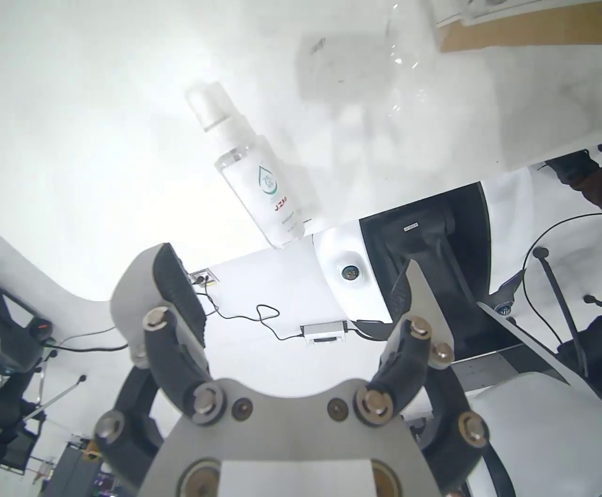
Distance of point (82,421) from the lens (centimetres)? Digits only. 232.0
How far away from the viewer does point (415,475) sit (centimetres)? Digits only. 4.7
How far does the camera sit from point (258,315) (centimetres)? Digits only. 128.3
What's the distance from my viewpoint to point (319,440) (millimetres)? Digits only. 53
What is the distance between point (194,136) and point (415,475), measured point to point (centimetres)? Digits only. 23.3
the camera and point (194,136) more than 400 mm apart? no
